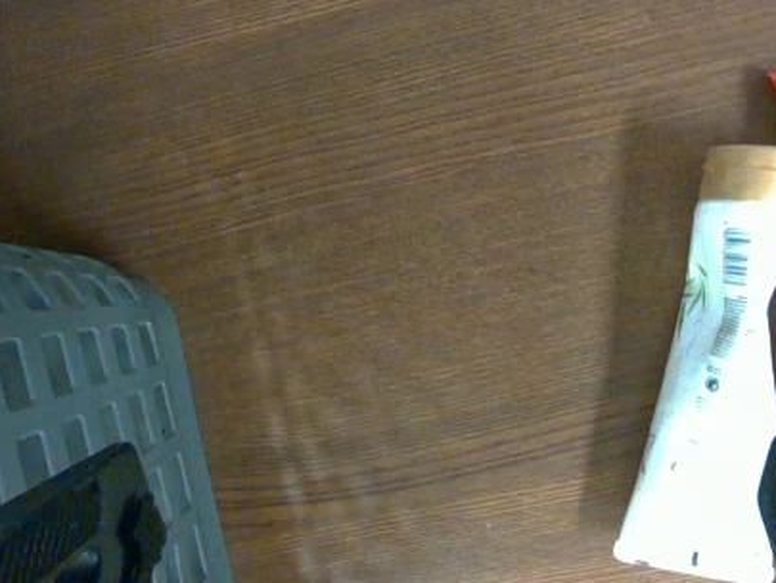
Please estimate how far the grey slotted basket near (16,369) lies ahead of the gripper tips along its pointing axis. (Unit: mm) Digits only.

109

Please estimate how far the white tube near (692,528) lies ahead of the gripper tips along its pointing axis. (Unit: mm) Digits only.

146

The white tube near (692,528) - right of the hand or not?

Yep.

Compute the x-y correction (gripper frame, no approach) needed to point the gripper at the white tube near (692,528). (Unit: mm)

right by 117 and down by 186

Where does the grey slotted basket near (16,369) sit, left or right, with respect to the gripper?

left

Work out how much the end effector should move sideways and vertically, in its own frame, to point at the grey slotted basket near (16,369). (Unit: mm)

left by 158 and down by 62

